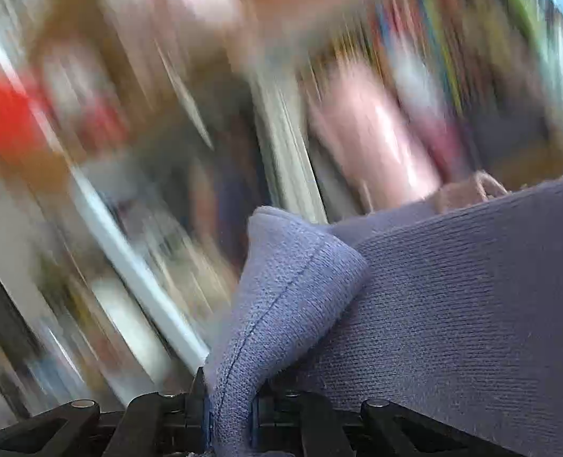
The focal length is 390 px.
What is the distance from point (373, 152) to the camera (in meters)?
0.368

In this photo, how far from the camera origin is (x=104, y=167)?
0.541m

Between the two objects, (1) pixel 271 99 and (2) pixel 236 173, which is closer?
(1) pixel 271 99

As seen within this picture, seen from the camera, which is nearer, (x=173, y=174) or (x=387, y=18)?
(x=387, y=18)

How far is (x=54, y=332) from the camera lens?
0.982 metres

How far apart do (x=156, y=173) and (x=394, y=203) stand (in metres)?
0.323

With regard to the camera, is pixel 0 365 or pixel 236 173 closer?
pixel 236 173

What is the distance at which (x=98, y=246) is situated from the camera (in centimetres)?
59.7

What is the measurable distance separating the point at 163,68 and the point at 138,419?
1.463 ft

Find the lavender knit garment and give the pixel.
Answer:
(477, 326)

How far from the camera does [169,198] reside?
0.539 meters

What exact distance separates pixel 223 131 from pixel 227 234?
0.465 feet

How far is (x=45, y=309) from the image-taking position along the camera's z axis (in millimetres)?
1019

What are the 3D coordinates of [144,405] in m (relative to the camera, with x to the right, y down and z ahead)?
(-0.032, 0.041, 0.082)

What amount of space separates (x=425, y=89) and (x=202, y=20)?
0.237 m

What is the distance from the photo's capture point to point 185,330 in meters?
0.567

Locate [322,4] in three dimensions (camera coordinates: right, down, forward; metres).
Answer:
(0.045, -0.214, 0.333)

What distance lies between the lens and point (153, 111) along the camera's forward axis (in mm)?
471
